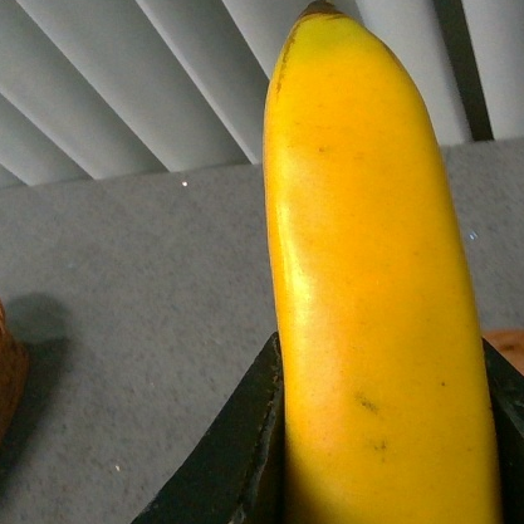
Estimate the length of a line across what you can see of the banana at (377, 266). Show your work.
Physical size ~ 3.1 cm
Edges: (272, 274), (466, 261)
Apparent size = sqrt((466 - 272)**2 + (274 - 261)**2) = 194 px
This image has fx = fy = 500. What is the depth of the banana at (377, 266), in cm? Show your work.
Depth = focal length * physical size / apparent size = 500 * 3.1 / 194 = 8.0 cm
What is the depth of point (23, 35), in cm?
50.2
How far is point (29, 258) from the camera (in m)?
0.62
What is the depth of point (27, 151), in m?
0.67
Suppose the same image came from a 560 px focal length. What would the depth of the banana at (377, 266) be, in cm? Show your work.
Depth = focal length * physical size / apparent size = 560 * 3.1 / 194 = 8.9 cm
